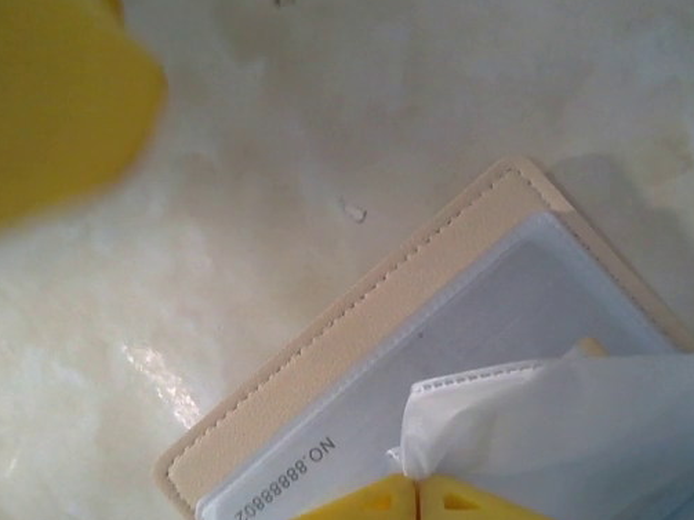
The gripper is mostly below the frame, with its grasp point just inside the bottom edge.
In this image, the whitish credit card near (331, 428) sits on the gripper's left.
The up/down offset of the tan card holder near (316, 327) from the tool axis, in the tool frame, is 14mm up.
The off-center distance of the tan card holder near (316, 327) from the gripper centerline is 22mm to the left.
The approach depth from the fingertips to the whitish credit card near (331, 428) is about 26mm.
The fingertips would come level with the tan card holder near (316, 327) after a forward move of 39mm.
